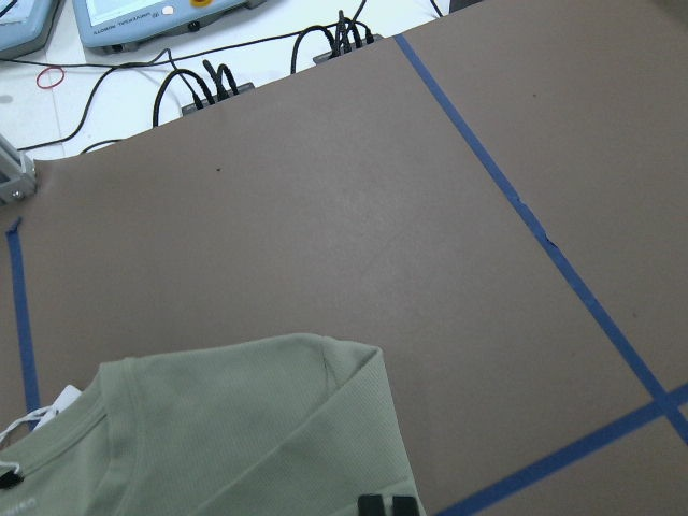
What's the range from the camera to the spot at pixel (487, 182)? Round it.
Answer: 41 cm.
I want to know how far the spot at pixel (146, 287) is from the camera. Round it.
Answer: 40 cm.
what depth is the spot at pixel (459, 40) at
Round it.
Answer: 49 cm.
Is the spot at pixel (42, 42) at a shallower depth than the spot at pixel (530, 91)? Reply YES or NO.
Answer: NO.
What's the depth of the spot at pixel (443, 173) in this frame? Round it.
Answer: 42 cm.
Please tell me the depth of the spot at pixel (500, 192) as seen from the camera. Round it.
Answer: 41 cm.
